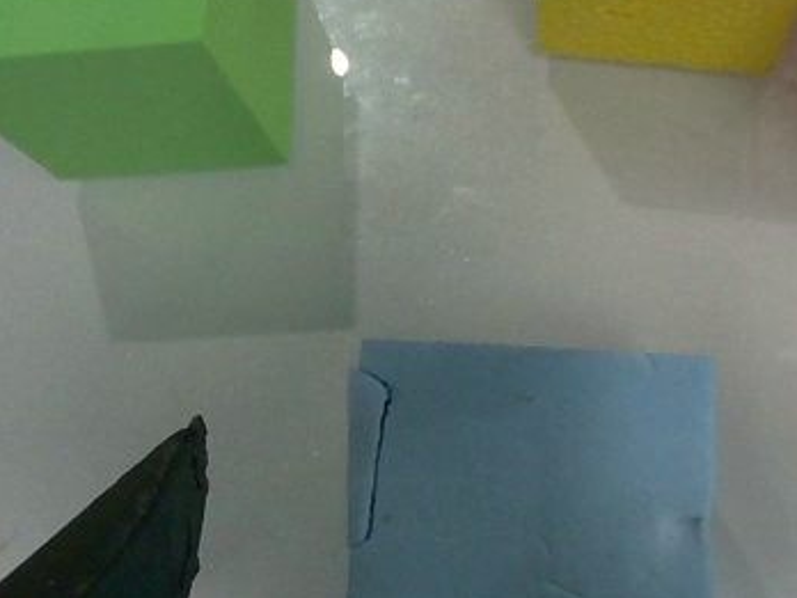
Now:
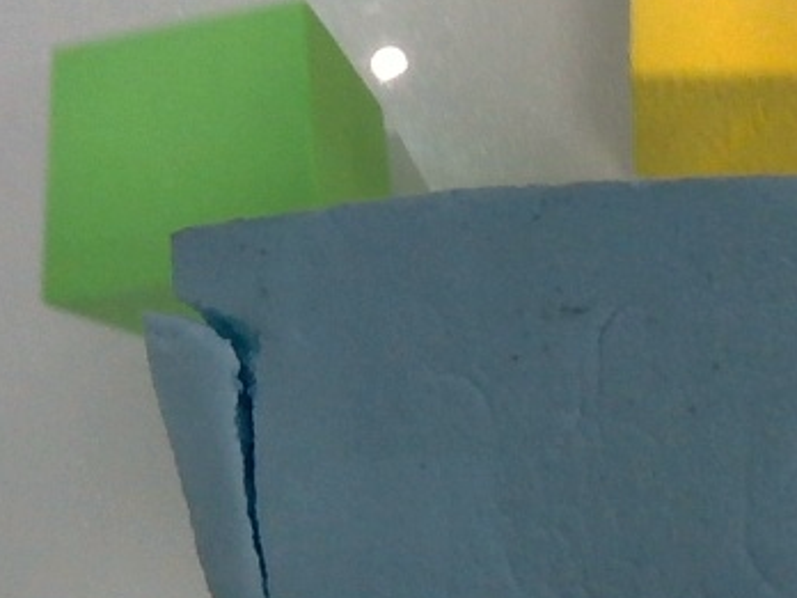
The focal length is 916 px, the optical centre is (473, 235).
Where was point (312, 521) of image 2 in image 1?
moved
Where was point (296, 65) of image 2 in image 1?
out of view
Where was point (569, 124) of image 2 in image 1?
[478, 1]
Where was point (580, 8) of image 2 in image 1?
out of view
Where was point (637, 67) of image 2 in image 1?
out of view
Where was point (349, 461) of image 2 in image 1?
moved
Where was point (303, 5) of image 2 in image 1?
out of view
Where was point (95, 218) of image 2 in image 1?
out of view
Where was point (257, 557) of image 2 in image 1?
on the gripper
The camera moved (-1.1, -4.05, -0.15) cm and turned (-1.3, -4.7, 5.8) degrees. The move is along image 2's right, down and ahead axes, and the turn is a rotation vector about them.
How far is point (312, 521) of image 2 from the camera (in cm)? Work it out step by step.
In image 1: it moved, so can't triangulate
Estimated depth ≈ 6.3 cm
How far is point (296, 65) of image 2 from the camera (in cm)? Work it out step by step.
In image 1: out of view, so can't triangulate
Estimated depth ≈ 19.6 cm
